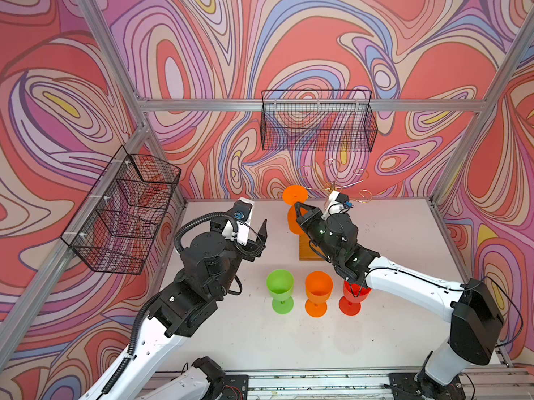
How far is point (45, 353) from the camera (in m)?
0.58
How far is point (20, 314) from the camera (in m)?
0.51
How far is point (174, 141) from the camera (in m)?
1.04
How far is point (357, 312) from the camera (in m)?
0.89
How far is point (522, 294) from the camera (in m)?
0.79
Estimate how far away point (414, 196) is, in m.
1.30
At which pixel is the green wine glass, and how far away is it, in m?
(280, 282), 0.839 m
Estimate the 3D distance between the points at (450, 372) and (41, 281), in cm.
90.0
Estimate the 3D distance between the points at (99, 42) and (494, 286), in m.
1.45
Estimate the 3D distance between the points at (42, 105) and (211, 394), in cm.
77.2
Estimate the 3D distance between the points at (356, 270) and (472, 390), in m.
0.47
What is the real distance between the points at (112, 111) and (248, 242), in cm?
67.2
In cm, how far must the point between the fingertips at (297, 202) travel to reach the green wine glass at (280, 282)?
26.4
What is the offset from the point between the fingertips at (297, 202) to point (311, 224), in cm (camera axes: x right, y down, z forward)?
3.7, 6.2, -7.9
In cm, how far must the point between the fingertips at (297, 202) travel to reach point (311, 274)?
22.3
